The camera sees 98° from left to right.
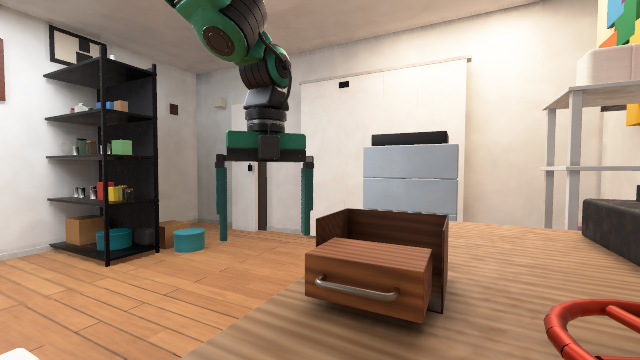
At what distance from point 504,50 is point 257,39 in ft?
11.608

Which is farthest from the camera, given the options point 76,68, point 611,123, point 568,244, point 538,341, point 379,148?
point 76,68

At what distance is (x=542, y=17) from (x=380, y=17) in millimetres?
1633

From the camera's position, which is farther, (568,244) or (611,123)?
(611,123)

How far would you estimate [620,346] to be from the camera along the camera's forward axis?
352 millimetres

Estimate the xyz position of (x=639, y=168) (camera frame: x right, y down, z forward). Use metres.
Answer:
(1.410, -0.051, 1.238)

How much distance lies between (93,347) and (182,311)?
492mm

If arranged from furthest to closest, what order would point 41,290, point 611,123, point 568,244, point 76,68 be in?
point 76,68 > point 611,123 > point 41,290 > point 568,244

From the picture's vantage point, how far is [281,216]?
4.402 m

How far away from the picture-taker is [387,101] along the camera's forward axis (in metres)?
3.417

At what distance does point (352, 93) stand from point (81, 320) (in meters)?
3.345

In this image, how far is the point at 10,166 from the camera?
120.35 inches

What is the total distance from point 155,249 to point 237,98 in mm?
2687

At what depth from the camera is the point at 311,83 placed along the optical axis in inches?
152.64

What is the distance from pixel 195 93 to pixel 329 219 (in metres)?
5.397

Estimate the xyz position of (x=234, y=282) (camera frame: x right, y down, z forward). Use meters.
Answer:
(-0.742, 0.889, 2.432)

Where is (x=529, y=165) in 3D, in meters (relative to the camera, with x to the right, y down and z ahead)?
(2.211, -0.153, 2.959)

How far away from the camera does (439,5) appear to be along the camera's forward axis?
296.5 cm

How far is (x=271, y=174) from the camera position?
446.4 cm

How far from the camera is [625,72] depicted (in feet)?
4.518

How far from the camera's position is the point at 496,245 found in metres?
0.823

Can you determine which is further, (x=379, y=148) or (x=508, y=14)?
(x=508, y=14)

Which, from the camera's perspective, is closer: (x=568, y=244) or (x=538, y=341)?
(x=538, y=341)
